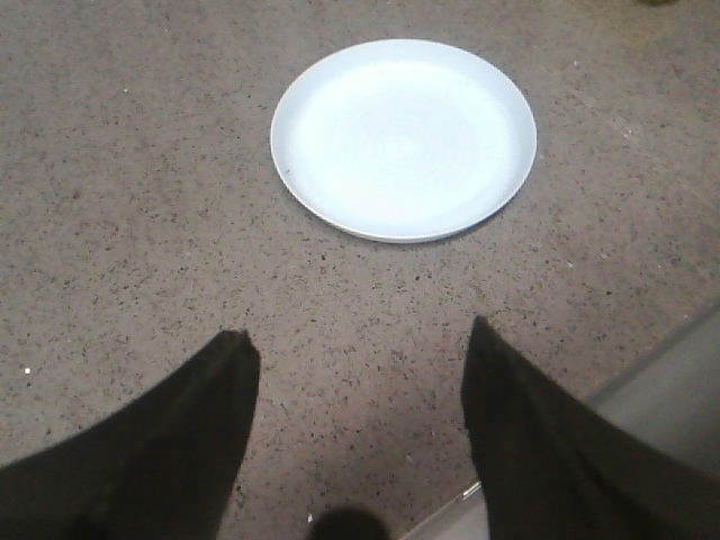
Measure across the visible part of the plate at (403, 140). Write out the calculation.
Actual size ≈ 18.2 cm
Edge pixels: (270, 141), (536, 141)
Size in pixels = 536 − 270 = 266 px
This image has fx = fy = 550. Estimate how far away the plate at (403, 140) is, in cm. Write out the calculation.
Depth = focal length × actual size / size in pixels = 550 × 18.2 / 266 = 37.6 cm
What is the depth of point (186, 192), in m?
0.384
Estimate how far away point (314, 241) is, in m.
0.360
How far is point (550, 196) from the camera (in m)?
0.374
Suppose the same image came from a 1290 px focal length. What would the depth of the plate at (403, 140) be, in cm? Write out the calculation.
Depth = focal length × actual size / size in pixels = 1290 × 18.2 / 266 = 88.3 cm
